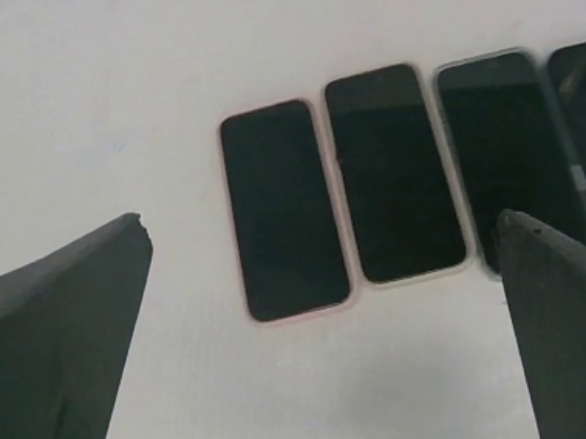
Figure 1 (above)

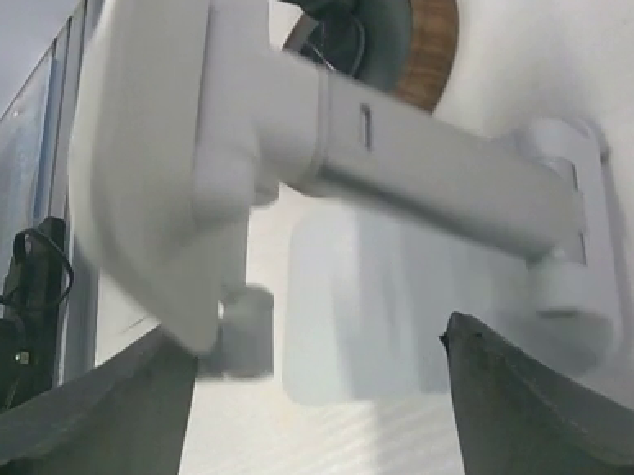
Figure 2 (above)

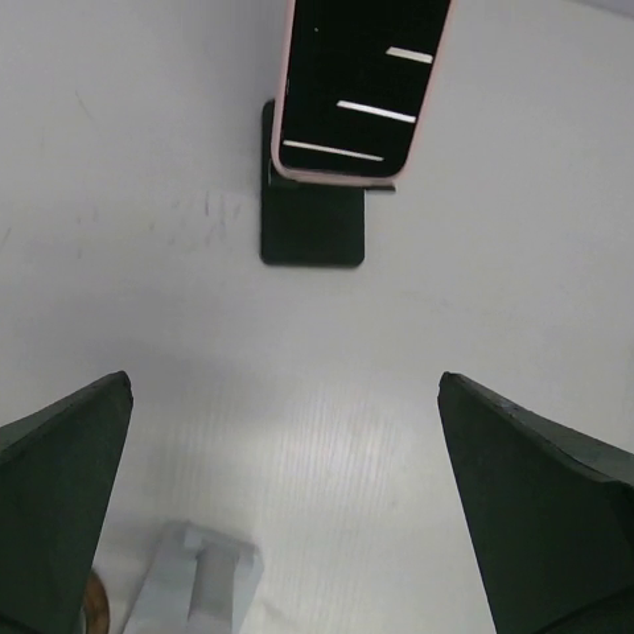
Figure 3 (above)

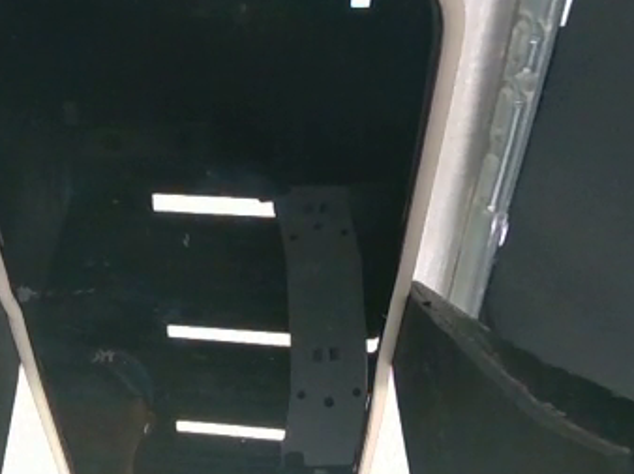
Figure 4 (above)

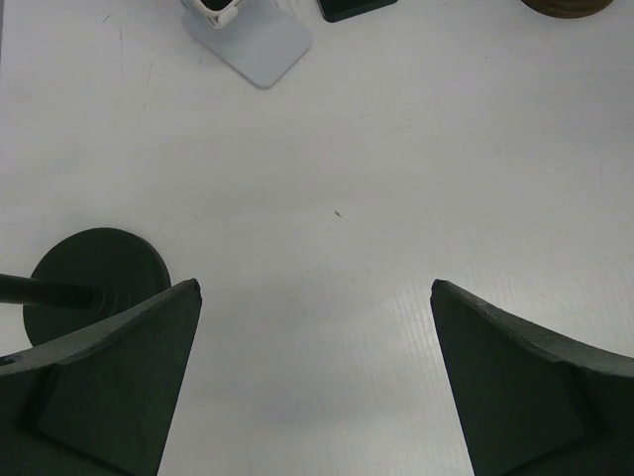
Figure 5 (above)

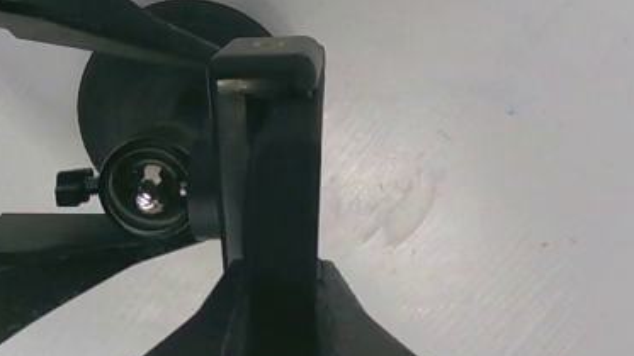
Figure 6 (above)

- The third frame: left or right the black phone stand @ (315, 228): Right.
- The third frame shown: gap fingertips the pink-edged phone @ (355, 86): 17.2 centimetres.
